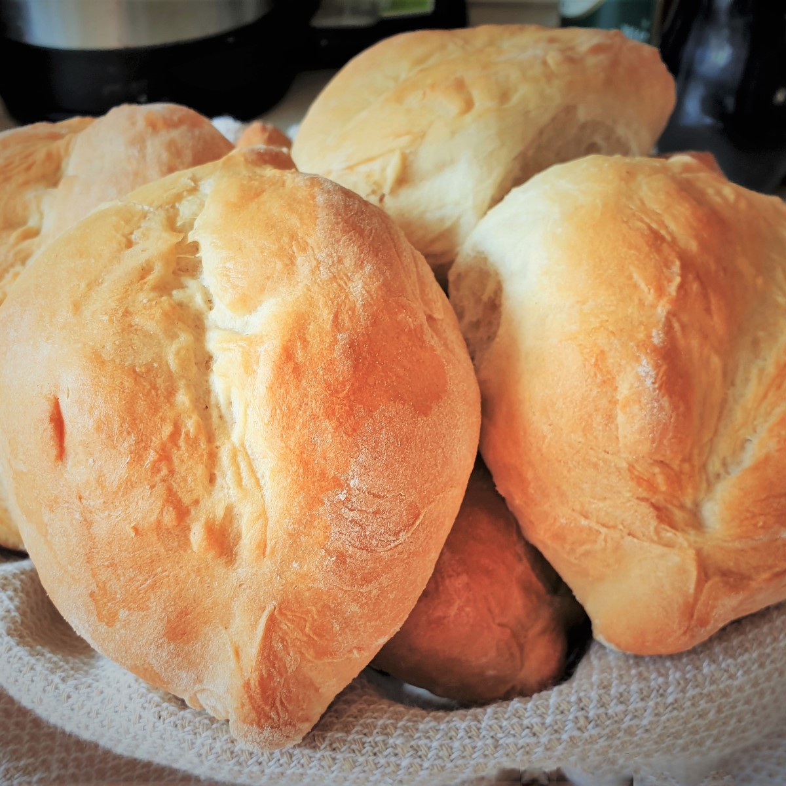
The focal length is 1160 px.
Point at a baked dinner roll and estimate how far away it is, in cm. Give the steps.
Position in the image: (478, 119)
Endpoints: (295, 160), (669, 75)
Size in the image = √((669 - 295)² + (160 - 75)²) = 384 px
Real size ≈ 11.5 cm
Depth = focal length · real size / size in the image = 1160 · 11.5 / 384 = 34.7 cm
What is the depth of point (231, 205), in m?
0.296
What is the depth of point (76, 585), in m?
0.278
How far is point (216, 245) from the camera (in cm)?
29.1
